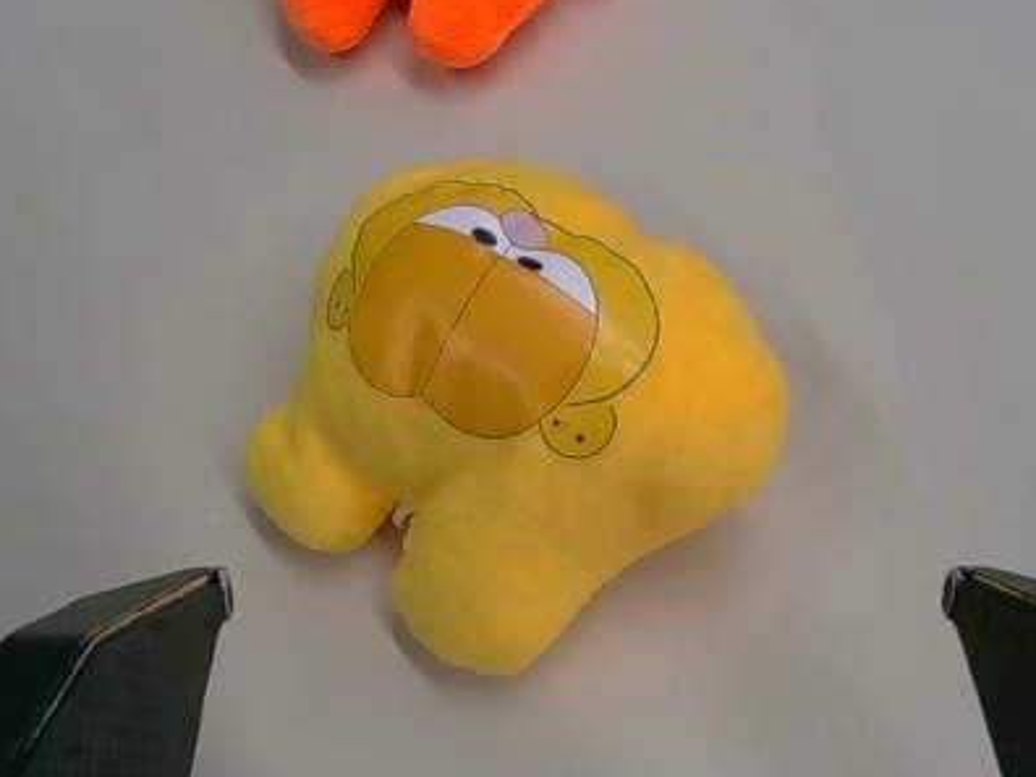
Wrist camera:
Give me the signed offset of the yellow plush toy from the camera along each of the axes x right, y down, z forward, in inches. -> 0.1, -0.8, 7.6
